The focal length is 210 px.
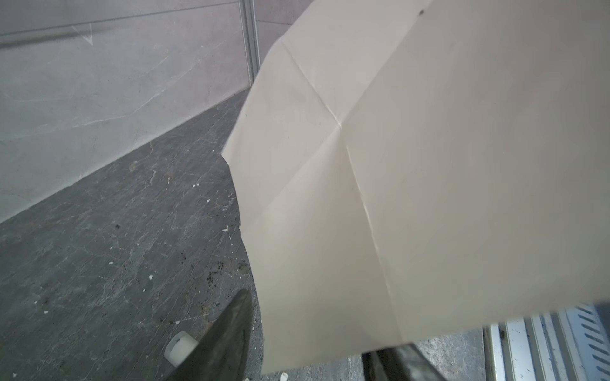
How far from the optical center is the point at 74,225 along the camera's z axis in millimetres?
351

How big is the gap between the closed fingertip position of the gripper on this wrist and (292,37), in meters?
0.136

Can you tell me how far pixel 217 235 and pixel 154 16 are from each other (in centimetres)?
49.5

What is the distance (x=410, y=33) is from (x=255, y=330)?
0.297 m

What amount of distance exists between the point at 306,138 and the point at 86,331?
1.134 ft

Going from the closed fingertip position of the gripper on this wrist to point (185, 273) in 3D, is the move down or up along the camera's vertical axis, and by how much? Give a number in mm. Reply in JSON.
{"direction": "down", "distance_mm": 72}

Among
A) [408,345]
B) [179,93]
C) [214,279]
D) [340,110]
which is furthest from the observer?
[179,93]

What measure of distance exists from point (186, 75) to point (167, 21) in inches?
4.59

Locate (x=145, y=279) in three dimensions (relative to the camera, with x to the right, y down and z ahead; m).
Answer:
(-0.220, 0.128, 0.294)

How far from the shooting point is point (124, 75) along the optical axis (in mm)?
465

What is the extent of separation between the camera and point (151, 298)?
0.909 feet

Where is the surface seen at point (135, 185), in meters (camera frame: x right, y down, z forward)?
(-0.333, 0.010, 0.418)

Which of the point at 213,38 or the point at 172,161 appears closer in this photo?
the point at 172,161

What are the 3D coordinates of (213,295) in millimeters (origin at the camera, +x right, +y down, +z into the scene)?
(-120, 142, 282)

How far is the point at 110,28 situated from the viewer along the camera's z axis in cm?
42.2

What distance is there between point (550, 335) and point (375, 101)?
37.7 cm

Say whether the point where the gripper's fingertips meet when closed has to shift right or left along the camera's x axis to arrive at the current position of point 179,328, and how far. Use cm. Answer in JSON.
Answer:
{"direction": "left", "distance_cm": 15.0}

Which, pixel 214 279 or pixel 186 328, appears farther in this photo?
pixel 214 279

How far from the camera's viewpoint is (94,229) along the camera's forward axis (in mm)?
347

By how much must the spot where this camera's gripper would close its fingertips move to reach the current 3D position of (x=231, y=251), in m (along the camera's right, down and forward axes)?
(-0.111, 0.051, 0.231)

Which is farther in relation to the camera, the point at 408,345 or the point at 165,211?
the point at 165,211

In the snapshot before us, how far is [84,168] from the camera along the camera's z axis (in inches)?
17.48

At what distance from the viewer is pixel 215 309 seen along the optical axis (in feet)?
0.887

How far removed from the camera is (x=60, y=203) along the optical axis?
382 mm

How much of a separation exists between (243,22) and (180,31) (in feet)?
0.790

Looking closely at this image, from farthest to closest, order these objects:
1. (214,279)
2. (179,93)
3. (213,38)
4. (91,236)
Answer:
(213,38) > (179,93) > (91,236) > (214,279)

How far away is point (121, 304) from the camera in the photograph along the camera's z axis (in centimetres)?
27.2
